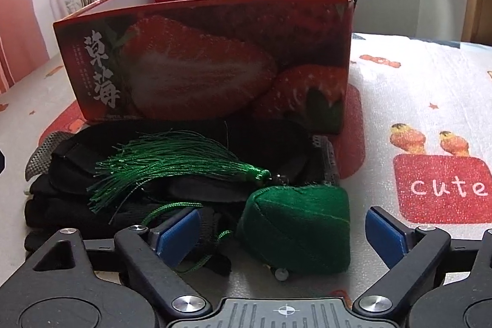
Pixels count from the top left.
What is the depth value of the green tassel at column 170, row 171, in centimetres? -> 20.6 cm
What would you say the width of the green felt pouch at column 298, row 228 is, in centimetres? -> 6.4 cm
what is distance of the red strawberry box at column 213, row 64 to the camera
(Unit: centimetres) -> 26.7 cm
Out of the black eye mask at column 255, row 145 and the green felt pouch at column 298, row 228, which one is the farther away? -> the black eye mask
